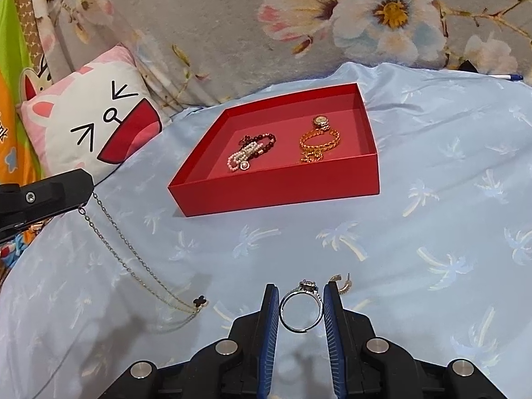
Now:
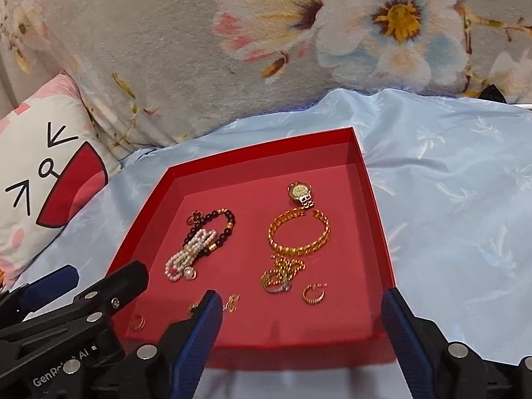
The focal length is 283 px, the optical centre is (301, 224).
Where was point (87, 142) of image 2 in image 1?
[145, 99]
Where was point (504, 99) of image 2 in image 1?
[476, 71]
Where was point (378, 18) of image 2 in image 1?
[377, 12]
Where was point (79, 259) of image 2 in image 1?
[143, 176]
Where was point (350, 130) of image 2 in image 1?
[355, 85]
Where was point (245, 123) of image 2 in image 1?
[279, 87]
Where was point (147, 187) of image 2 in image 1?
[203, 127]
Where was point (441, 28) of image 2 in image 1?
[423, 18]
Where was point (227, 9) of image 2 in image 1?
[269, 2]
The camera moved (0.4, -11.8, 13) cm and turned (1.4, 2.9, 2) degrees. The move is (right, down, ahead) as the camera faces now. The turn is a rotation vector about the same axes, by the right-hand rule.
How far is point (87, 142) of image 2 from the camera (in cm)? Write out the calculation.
Same point in image 1: (145, 99)
Lens distortion: too large to triangulate
Estimated depth ≈ 42.6 cm
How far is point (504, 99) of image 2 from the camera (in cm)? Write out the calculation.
Same point in image 1: (476, 71)
Lens distortion: too large to triangulate
Estimated depth ≈ 33.1 cm
